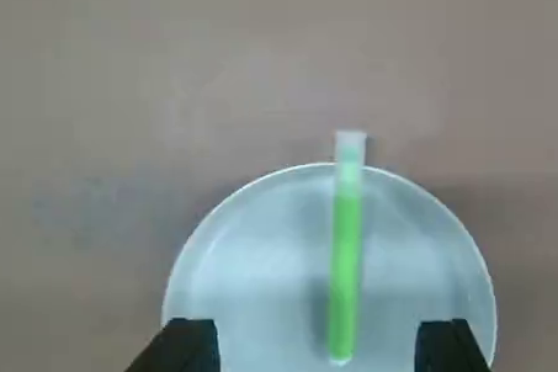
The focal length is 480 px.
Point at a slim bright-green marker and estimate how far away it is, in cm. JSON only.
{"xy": [347, 251], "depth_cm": 26.8}
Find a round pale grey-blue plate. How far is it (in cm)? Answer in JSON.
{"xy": [264, 308], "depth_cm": 27.7}
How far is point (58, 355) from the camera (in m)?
0.278
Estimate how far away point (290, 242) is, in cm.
27.6
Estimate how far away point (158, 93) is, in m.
0.274
